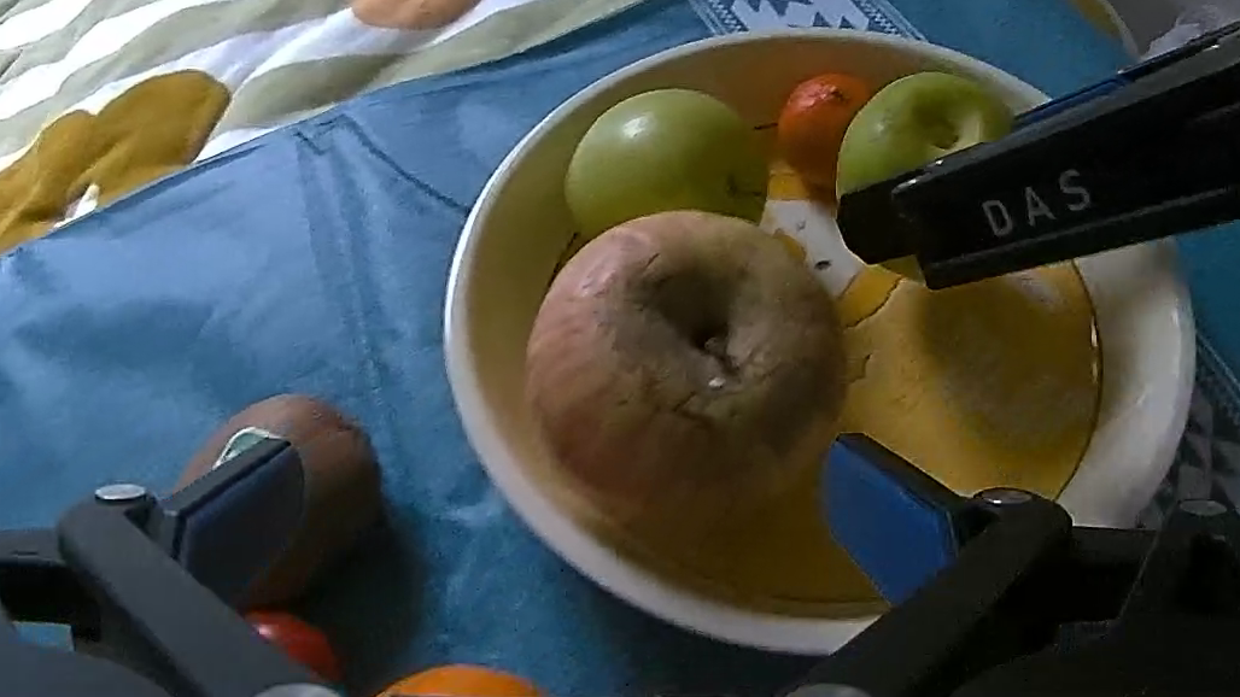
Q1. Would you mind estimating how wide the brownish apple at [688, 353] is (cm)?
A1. Approx. 6.8cm.

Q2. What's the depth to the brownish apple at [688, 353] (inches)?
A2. Approx. 7.0in.

